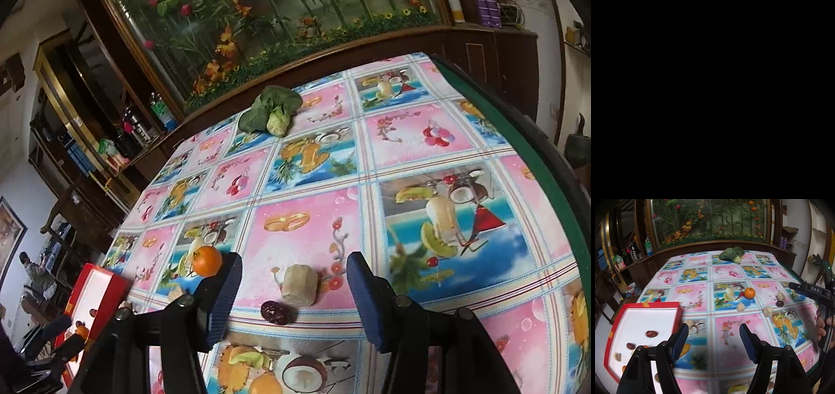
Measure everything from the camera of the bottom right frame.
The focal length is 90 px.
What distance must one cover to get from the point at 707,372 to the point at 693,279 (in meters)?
0.33

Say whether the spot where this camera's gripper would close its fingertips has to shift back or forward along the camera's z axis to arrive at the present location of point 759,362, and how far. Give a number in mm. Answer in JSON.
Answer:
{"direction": "back", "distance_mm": 78}

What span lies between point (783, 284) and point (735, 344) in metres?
0.34

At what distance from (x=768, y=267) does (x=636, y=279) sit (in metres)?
1.83

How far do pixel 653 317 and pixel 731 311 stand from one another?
220mm

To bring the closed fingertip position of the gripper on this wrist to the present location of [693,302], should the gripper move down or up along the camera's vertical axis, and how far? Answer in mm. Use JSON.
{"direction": "up", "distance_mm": 29}

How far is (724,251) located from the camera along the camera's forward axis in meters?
0.46

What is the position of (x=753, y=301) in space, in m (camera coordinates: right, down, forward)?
(0.119, 0.004, 0.261)

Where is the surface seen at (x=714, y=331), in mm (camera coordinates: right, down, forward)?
(0, 70, 204)

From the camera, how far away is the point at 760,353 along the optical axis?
0.06 metres

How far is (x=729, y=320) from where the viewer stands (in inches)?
8.74

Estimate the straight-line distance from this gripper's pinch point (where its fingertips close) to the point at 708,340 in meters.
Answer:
0.08

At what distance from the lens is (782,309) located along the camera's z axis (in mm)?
228

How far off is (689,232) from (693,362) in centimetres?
141.7

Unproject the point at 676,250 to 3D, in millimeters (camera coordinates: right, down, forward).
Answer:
(-537, -715, 1108)

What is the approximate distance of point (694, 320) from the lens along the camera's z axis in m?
0.23

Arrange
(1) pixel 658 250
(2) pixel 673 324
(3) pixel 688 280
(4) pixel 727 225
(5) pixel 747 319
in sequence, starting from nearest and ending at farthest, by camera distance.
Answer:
(2) pixel 673 324 → (5) pixel 747 319 → (3) pixel 688 280 → (4) pixel 727 225 → (1) pixel 658 250

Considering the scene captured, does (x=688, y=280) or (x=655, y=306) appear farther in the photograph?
(x=688, y=280)

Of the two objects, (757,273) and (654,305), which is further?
(757,273)

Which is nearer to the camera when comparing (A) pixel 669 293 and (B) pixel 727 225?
(A) pixel 669 293

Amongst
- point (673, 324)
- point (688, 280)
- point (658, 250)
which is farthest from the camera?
point (658, 250)

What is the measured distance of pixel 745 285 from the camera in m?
0.32

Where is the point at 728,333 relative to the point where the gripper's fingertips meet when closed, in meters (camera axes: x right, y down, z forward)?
(0.032, 0.040, 0.066)

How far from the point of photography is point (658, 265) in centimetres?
121.7

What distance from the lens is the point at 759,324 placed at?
0.21 metres

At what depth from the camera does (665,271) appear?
1.448ft

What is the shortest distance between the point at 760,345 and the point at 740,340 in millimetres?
122
